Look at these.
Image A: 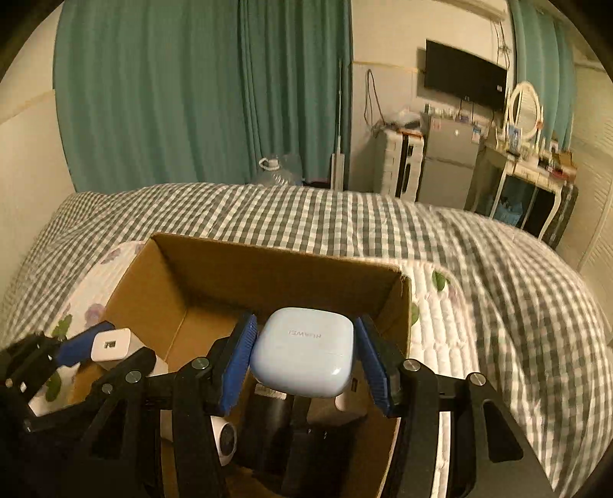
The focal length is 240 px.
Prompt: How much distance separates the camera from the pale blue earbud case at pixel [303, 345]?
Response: 10.0 cm

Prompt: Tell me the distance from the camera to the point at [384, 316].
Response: 17.3 cm

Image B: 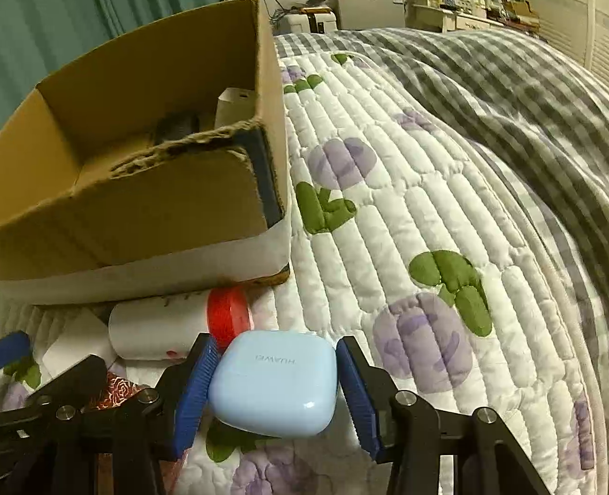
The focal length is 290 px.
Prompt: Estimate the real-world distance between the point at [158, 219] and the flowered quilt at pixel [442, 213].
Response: 13.9 cm

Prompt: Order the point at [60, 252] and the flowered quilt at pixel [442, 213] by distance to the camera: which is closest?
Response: the point at [60, 252]

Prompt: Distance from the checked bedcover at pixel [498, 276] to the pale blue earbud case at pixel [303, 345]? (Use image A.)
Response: 29.3 cm

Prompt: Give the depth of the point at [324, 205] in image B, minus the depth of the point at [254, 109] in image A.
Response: -157.4 cm

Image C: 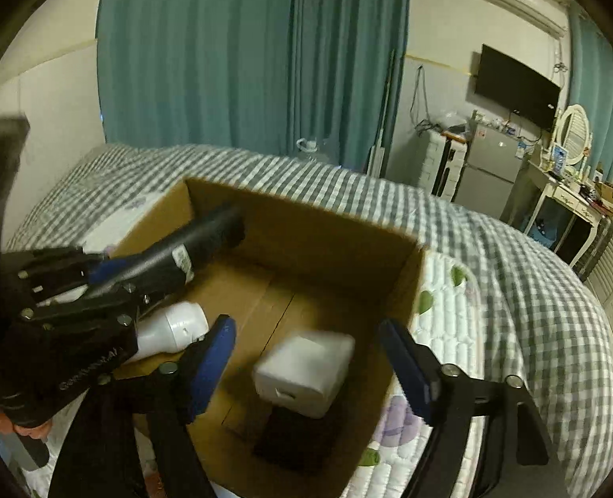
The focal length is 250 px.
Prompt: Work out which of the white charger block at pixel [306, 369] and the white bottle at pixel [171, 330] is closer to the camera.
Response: the white charger block

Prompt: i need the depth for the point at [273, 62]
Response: 147.4 cm

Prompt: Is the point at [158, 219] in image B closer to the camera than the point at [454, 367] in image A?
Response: yes

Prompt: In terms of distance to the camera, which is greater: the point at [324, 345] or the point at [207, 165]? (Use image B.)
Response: the point at [324, 345]

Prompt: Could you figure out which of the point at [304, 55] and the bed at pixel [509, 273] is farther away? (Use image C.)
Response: the point at [304, 55]

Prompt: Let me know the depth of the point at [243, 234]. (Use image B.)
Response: 10.9 cm

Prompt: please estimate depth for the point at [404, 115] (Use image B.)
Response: 20.1 cm

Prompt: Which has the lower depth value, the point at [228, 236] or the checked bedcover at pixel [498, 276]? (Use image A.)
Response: the checked bedcover at pixel [498, 276]

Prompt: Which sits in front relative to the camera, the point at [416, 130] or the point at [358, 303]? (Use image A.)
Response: the point at [358, 303]

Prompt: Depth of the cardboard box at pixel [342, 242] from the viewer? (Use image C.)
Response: 19.5 cm

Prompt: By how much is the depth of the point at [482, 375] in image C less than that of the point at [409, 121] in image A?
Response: 110.0 cm

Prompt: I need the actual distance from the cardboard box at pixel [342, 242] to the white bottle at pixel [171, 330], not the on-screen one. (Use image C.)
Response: 16.5 cm

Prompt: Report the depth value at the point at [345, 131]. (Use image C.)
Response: 187.5 cm

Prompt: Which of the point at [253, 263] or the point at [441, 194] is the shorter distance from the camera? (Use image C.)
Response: the point at [253, 263]

